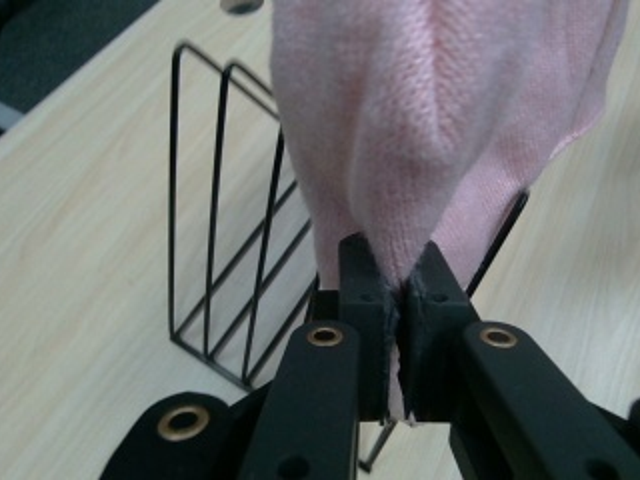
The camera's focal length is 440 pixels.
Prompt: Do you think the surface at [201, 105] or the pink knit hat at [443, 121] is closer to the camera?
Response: the pink knit hat at [443, 121]

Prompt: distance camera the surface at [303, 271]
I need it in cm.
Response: approx. 33.3 centimeters

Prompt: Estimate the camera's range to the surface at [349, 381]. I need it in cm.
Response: approx. 6.2 centimeters

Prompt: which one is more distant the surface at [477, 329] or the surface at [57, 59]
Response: the surface at [57, 59]

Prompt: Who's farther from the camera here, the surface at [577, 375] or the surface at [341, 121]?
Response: the surface at [577, 375]

